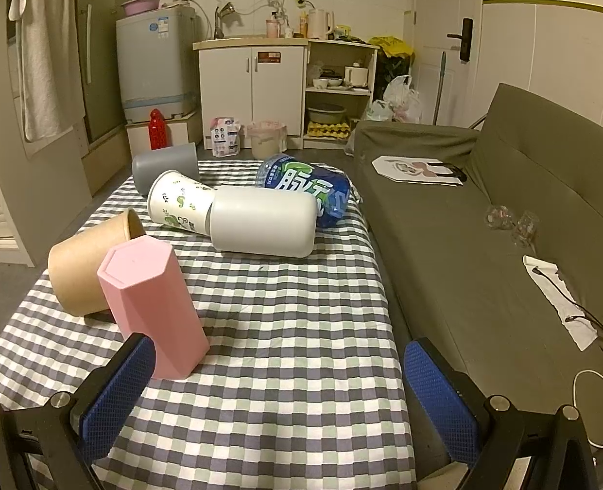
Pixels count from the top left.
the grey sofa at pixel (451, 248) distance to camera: 70.4 centimetres
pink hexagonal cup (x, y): (152, 306)
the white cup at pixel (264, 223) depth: 28.4 centimetres
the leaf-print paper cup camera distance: 31.4 centimetres
